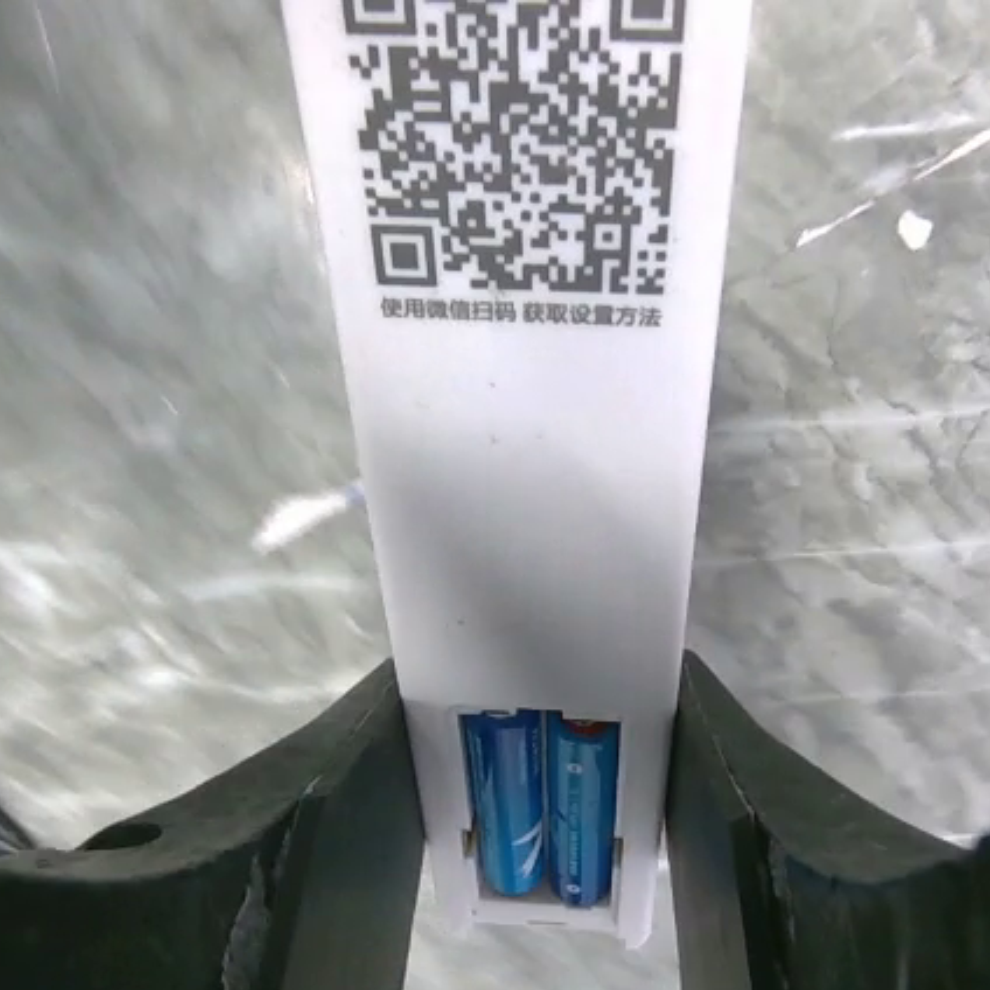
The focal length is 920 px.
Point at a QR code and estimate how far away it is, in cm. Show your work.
Pixel: (521, 117)
Edge pixels: (360, 148), (673, 148)
Span in the image = 673 − 360 = 313 px
Physical span ≈ 2.7 cm
Depth = focal length × physical span / span in the image = 920 × 2.7 / 313 = 7.9 cm
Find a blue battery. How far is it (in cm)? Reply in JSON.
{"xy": [505, 771], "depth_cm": 12.3}
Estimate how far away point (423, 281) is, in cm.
8.5
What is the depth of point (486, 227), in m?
0.08
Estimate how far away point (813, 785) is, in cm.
8.9
